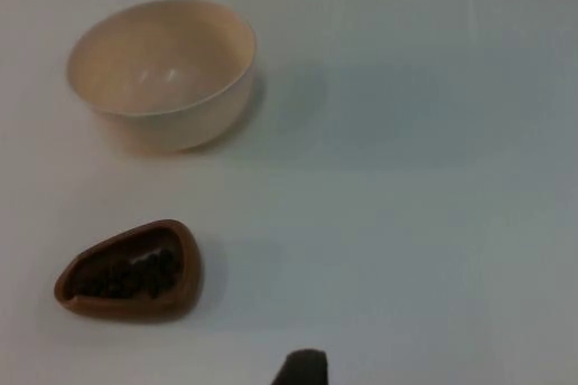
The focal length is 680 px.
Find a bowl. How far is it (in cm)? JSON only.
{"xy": [162, 68], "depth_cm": 60.0}
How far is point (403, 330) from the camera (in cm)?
44.3
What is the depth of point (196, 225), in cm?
51.0
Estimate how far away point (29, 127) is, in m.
0.592
